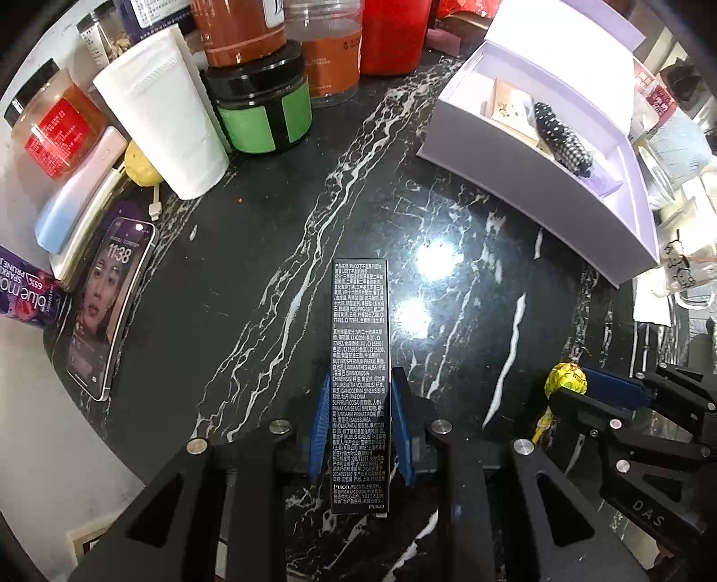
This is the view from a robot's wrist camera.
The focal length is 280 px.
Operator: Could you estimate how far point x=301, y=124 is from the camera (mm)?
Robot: about 174 millimetres
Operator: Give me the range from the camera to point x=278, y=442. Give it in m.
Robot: about 0.071 metres
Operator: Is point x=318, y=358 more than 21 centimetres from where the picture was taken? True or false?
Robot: false
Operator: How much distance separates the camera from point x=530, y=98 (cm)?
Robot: about 17.7 centimetres
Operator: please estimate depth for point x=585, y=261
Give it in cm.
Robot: about 17.4 centimetres
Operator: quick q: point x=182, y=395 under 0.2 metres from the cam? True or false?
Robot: true
